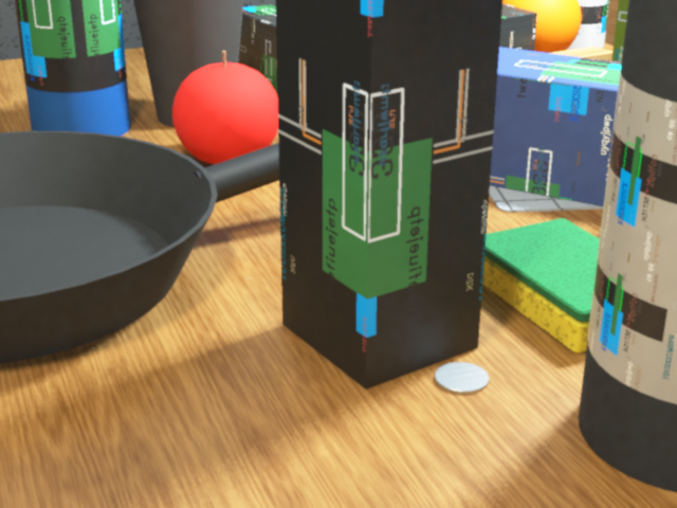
Query: Which is farther out, the coin at pixel 461,378 or the pan at pixel 41,239?
Result: pan
Query: Which is farther out, point 573,10 or point 641,289?
Result: point 573,10
Query: Which is farther out, point 414,53 or point 604,17?
Result: point 604,17
Query: Which is farther out, point 140,186 or point 654,79?
Result: point 140,186
Query: How far away from the viewer does point 675,440 sit in millimeters? Just the number.
Result: 401
Query: If you stretched a string from the pan at pixel 41,239 straight to the coin at pixel 461,378, how long would it be in millimeters? Just the number.
Result: 276
